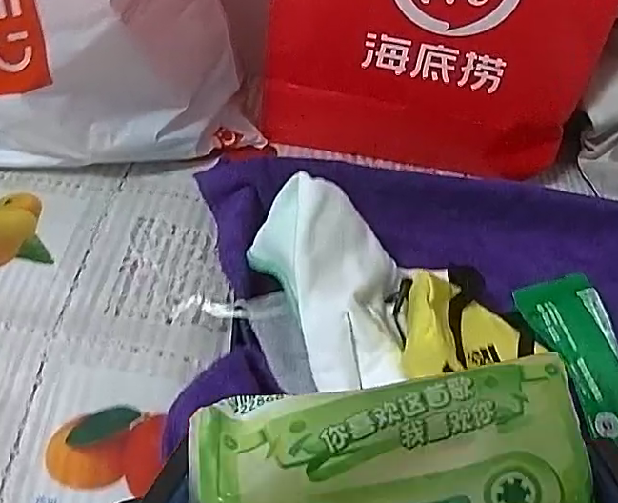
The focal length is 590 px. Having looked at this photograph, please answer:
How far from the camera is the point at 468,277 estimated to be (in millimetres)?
302

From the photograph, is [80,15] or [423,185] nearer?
[80,15]

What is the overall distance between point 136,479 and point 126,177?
214mm

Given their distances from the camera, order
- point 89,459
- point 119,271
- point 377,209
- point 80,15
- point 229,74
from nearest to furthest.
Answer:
point 89,459 < point 80,15 < point 119,271 < point 377,209 < point 229,74

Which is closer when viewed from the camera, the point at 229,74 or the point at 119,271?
the point at 119,271

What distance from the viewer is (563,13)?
33.3 centimetres

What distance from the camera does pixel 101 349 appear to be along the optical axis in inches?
11.74

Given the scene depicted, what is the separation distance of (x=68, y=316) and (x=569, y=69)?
35.6 centimetres

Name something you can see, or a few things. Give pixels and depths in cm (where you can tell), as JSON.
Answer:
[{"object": "purple towel", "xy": [503, 223], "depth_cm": 38.2}, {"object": "yellow pouch", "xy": [456, 336]}, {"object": "green sachet", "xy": [574, 354]}, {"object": "white sock", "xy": [332, 280], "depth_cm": 27.9}]

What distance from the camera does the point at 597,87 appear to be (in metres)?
0.41

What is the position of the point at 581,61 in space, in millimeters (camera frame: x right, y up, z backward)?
(181, 134, -355)

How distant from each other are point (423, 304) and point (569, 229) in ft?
0.61

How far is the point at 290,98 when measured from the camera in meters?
0.41

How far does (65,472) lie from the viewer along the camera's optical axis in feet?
0.82

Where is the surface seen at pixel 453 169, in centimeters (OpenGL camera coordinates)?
(10.9, 6.4, -43.4)

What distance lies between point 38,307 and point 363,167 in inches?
8.51

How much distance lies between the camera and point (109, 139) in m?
0.36

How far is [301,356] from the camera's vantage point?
0.27 m
